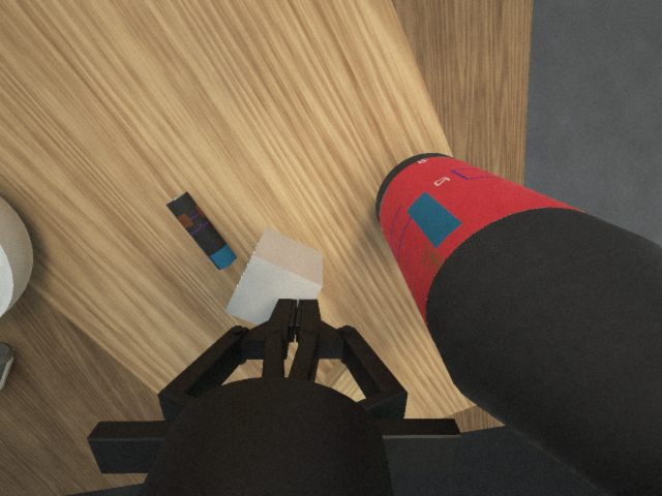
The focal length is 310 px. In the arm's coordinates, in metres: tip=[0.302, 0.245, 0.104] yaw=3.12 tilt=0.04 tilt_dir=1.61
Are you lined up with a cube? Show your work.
Cube: at (275, 277)
Spot straight below the gripper: (300, 288)
Offset right in the image: about -0.013 m
Offset up in the image: about 0.007 m
Image right, in the arm's axes = (cos(yaw), sin(yaw)) = (cos(3.12), sin(3.12)) = (-1.000, 0.022)
Image up, in the arm's axes = (-sin(yaw), cos(yaw)) = (-0.022, -1.000)
Move = offset right * image right + offset up * image up = -0.013 * (-1.000, 0.022) + 0.007 * (-0.022, -1.000) = (0.013, -0.007) m
New position = tip + move = (0.302, 0.245) + (0.013, -0.007) = (0.315, 0.238) m
Length of the move = sqrt(0.013^2 + (-0.007)^2) = 0.015 m
Lined up (within 0.02 m)? 0.015 < 0.02, so yes
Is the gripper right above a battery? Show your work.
Battery: at (202, 230)
Spot straight below the gripper: (300, 288)
Offset right in the image: about -0.059 m
Offset up in the image: about 0.022 m
Image right, in the arm's axes = (cos(yaw), sin(yaw)) = (cos(3.12), sin(3.12)) = (-1.000, 0.022)
Image up, in the arm's axes = (-sin(yaw), cos(yaw)) = (-0.022, -1.000)
Move = offset right * image right + offset up * image up = -0.059 * (-1.000, 0.022) + 0.022 * (-0.022, -1.000) = (0.059, -0.023) m
New position = tip + move = (0.302, 0.245) + (0.059, -0.023) = (0.361, 0.222) m
Length of the move = sqrt(0.059^2 + (-0.023)^2) = 0.063 m
Lined up (within 0.02 m)? 0.063 >= 0.02, so no
